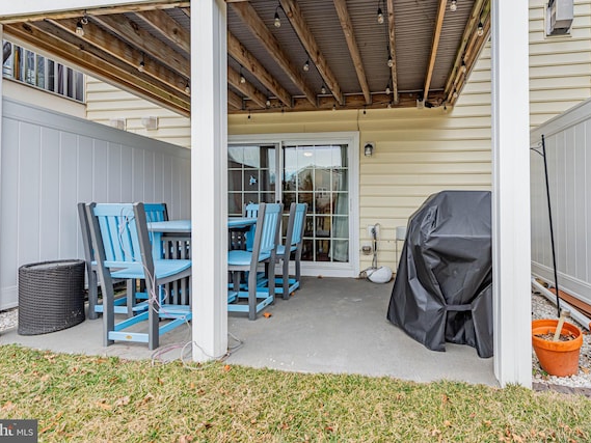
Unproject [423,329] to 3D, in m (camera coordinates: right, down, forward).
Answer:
(1.00, 0.85, 2.74)

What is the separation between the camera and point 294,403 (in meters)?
1.89

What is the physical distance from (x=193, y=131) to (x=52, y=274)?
1780 millimetres

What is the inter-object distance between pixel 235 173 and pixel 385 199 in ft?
8.55

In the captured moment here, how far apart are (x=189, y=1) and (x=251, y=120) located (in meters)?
3.51

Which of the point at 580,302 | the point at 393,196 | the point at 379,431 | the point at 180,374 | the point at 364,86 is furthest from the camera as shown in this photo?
the point at 393,196

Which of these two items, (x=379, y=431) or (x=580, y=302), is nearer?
(x=379, y=431)

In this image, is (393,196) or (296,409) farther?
(393,196)

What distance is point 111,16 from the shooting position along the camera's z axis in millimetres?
3203

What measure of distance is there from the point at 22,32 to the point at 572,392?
5.09m

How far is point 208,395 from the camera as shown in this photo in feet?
6.45

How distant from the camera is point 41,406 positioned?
6.16 feet

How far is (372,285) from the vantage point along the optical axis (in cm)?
495

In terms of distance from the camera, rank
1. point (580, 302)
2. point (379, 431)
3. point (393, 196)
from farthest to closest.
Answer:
1. point (393, 196)
2. point (580, 302)
3. point (379, 431)

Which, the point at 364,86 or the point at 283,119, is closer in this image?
the point at 364,86

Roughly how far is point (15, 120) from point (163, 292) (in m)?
2.10

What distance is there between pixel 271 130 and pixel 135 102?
2.63 m

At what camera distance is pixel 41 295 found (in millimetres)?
2925

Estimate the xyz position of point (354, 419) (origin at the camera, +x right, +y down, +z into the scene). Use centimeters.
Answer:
(29, 99, 174)

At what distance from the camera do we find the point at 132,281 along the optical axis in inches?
122

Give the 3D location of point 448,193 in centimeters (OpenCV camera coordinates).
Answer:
(126, -23, 288)

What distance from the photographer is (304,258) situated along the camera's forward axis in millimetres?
5854

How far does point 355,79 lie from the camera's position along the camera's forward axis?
15.7 ft
